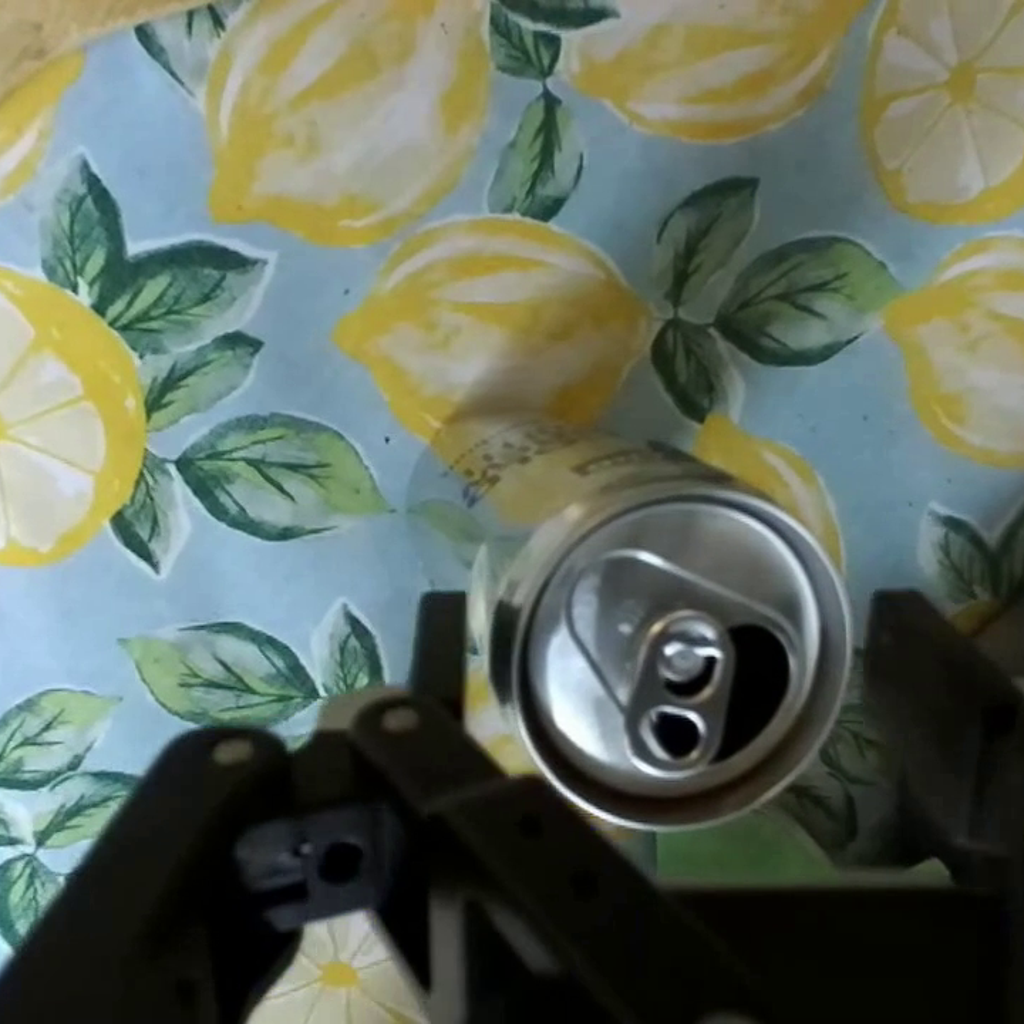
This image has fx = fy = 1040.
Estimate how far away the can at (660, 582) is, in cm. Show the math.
Physical size ≈ 5.2 cm
Edge pixels: (490, 677), (786, 514)
Size in pixels = √((786 - 490)² + (677 - 514)²) = 338 px
Distance = focal length × physical size / size in pixels = 1040 × 5.2 / 338 = 16.0 cm
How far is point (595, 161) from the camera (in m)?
0.29
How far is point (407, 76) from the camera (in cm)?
28.2
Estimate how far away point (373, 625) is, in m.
0.30
